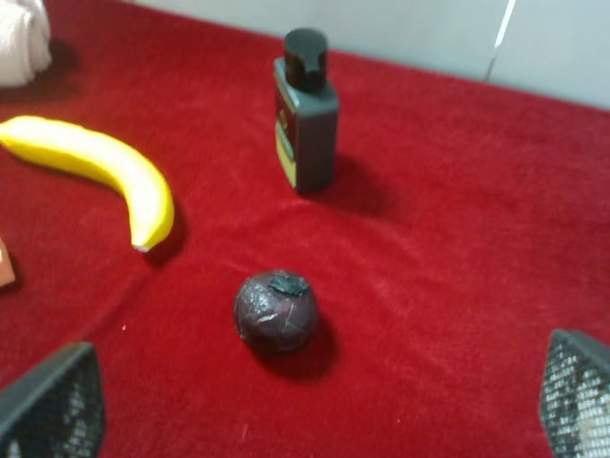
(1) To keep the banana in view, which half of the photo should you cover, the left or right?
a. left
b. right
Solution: b
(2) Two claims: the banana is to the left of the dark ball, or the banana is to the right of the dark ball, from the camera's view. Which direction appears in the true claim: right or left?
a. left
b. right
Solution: a
